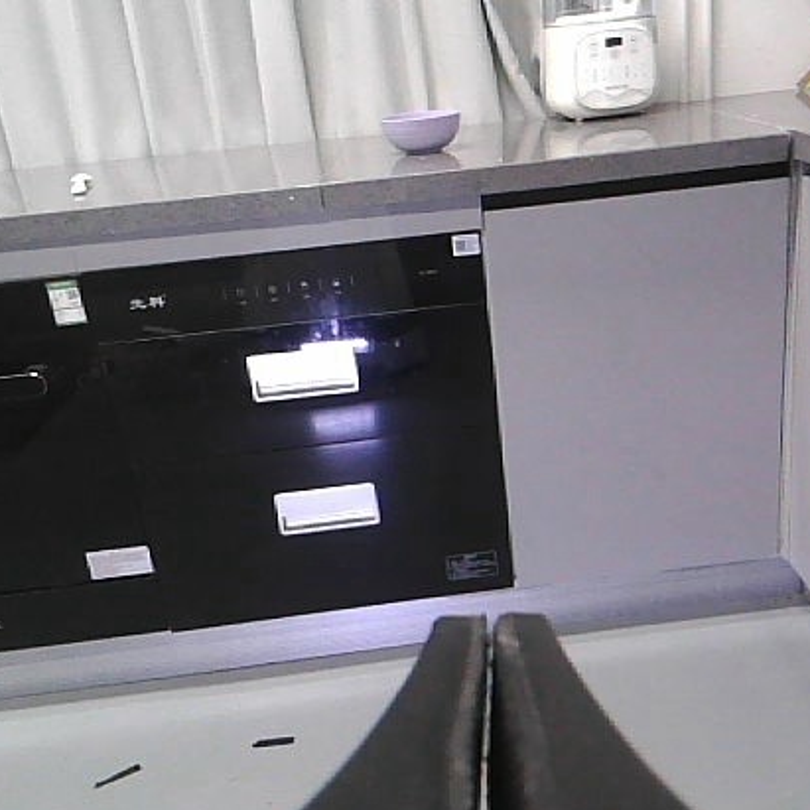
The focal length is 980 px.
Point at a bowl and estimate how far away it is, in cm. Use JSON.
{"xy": [420, 133], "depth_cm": 155.5}
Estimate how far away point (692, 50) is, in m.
1.94
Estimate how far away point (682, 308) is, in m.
1.51
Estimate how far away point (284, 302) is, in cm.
146.5
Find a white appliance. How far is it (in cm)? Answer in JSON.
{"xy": [600, 69], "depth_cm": 175.7}
